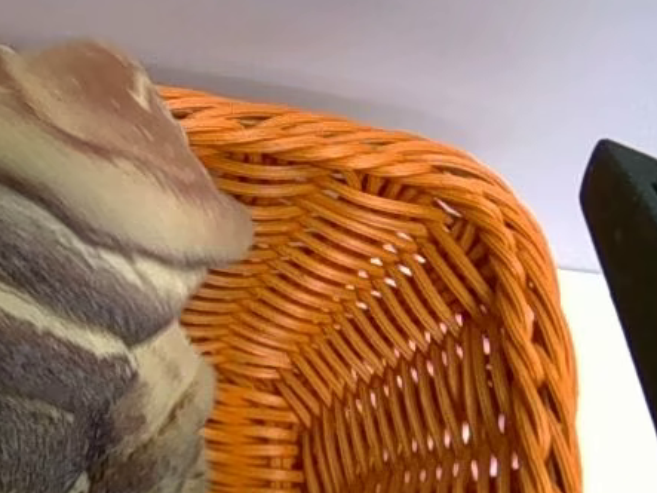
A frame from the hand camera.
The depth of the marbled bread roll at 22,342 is 8.8 centimeters.
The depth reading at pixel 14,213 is 9.0 centimeters.
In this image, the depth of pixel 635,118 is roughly 26.3 centimeters.
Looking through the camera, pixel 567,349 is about 22.0 centimeters away.
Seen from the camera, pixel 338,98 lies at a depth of 24.3 centimeters.
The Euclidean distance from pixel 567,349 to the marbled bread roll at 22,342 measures 15.4 centimeters.
